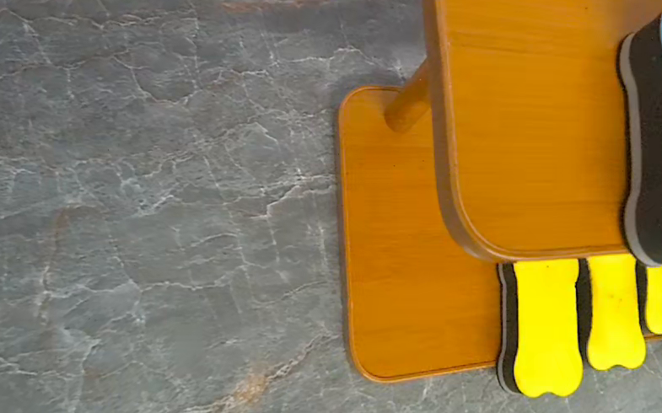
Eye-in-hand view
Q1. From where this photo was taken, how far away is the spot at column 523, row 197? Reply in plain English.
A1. It's 14.6 cm away.

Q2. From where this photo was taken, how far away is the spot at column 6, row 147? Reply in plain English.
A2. It's 26.6 cm away.

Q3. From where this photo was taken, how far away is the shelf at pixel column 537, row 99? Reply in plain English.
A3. It's 15.2 cm away.

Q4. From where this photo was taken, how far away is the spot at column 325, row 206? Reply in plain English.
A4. It's 28.4 cm away.

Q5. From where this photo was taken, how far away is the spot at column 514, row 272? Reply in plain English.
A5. It's 26.5 cm away.

